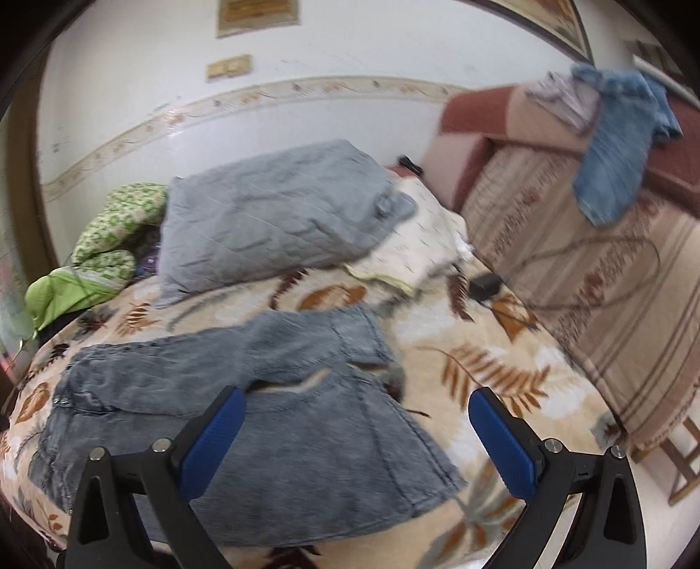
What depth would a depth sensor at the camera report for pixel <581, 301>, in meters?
Roughly 0.323 metres.
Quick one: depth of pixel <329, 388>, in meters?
0.272 metres or so.
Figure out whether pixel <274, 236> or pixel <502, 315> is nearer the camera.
That would be pixel <502, 315>.
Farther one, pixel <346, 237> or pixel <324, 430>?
Pixel <346, 237> is the farther one.
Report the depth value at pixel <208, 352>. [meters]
It's 0.384 metres away.
